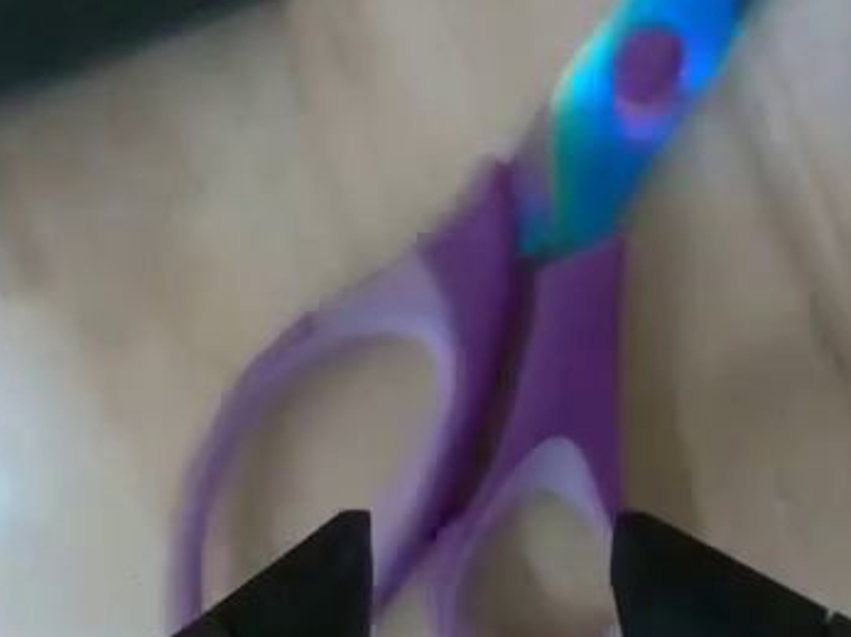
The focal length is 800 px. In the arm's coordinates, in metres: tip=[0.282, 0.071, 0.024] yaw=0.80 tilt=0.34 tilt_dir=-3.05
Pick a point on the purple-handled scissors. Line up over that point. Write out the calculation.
Purple-handled scissors: pixel (467, 471)
Spot straight below the gripper: (519, 509)
Gap right in the picture ~ -0.008 m
Gap up in the picture ~ 0.006 m
Picture right, in the arm's axes = (cos(yaw), sin(yaw)) = (cos(0.80), sin(0.80)) = (0.697, 0.717)
Picture up, in the arm's axes = (-sin(yaw), cos(yaw)) = (-0.717, 0.697)
Move = gap right * picture right + gap up * picture up = -0.008 * (0.697, 0.717) + 0.006 * (-0.717, 0.697) = (-0.010, -0.002) m
Goal = tip + move = (0.282, 0.071) + (-0.010, -0.002) = (0.272, 0.069) m
Distance to move = sqrt((-0.010)**2 + (-0.002)**2) = 0.010 m
Lined up to begin with (within 0.02 m)? 0.010 < 0.02, so yes
